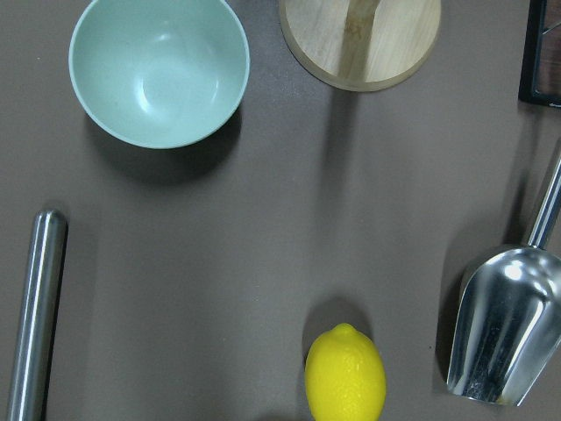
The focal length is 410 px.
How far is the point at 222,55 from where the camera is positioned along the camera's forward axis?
337 mm

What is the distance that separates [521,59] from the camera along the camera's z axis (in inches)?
15.20

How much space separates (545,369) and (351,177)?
25.6 centimetres

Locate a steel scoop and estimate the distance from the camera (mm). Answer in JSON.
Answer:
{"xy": [507, 324], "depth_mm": 347}

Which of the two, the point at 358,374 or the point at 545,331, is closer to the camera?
the point at 358,374

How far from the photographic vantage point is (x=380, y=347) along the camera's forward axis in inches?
14.39

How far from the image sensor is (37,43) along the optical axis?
0.355 m

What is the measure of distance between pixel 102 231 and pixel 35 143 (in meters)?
0.097

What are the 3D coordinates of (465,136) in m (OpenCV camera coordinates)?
(0.172, -0.068, 0.379)

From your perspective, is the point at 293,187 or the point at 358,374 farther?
the point at 293,187

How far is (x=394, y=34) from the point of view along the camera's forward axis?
1.200 feet

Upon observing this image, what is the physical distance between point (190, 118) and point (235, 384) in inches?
9.26

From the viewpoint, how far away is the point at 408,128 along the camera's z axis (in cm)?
37.5

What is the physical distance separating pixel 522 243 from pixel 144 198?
1.085 feet

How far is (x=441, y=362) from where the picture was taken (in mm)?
369

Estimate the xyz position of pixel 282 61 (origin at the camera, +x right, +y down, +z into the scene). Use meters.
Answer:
(0.001, -0.134, 0.369)

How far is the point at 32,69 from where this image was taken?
13.94 inches
